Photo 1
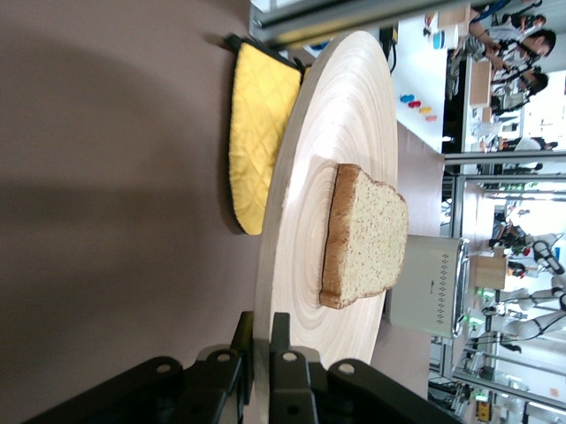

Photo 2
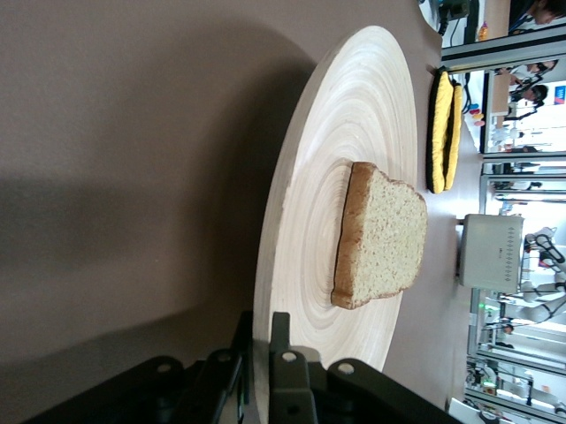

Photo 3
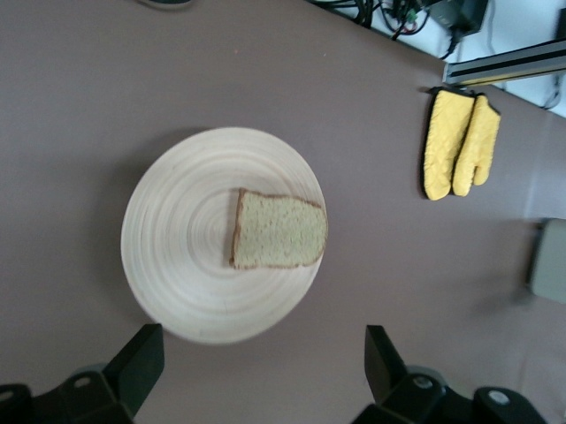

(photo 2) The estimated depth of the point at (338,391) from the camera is 106mm.
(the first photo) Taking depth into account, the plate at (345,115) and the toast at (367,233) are 92mm apart.
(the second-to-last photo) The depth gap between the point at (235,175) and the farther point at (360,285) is 63mm.
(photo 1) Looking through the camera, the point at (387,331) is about 950mm away.
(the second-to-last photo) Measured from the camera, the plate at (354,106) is 233mm away.
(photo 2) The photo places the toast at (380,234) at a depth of 281mm.
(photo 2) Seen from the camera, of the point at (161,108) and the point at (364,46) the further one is the point at (364,46).
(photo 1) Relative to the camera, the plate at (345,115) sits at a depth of 236mm.
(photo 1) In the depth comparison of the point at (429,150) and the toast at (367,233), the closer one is the toast at (367,233).
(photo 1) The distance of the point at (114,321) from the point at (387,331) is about 813mm.
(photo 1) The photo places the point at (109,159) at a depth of 292mm.
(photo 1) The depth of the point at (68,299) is 269mm.
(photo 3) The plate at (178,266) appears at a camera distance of 458mm.
